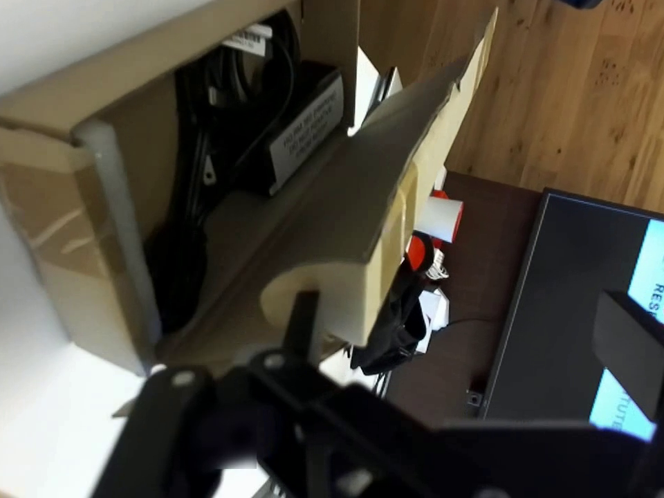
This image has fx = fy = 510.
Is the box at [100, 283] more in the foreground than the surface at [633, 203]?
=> Yes
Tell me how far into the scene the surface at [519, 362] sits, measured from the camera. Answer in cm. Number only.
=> 137.7
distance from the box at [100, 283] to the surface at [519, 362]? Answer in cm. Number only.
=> 136.2
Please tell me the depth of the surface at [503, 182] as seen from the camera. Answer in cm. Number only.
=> 177.7
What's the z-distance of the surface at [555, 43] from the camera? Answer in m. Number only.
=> 1.744
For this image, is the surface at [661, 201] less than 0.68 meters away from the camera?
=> No
